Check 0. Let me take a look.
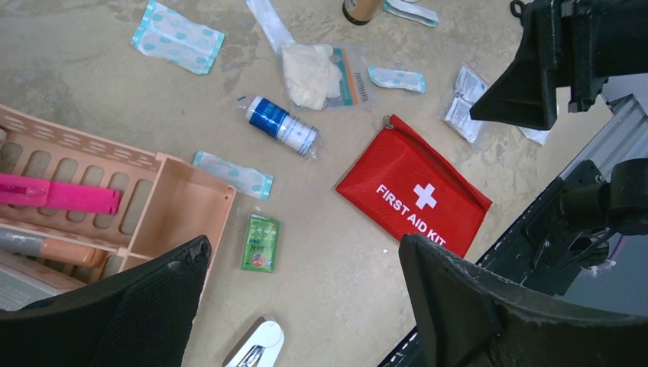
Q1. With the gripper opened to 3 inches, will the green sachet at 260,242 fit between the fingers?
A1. yes

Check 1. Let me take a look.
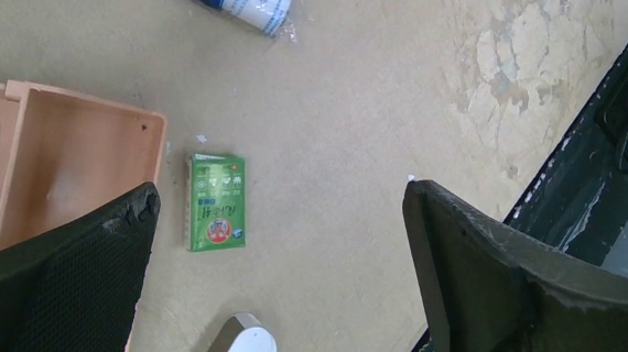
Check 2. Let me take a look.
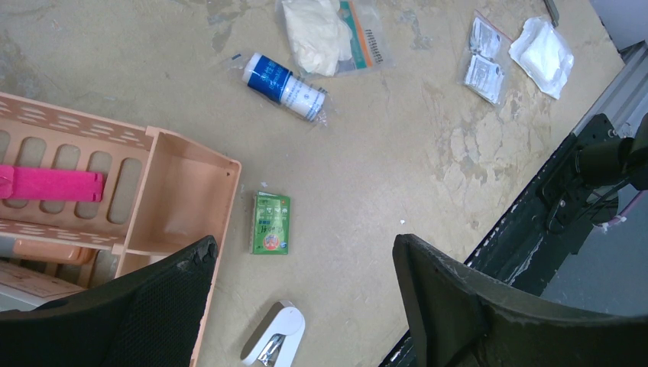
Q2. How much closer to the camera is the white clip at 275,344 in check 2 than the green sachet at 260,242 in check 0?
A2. 2 inches

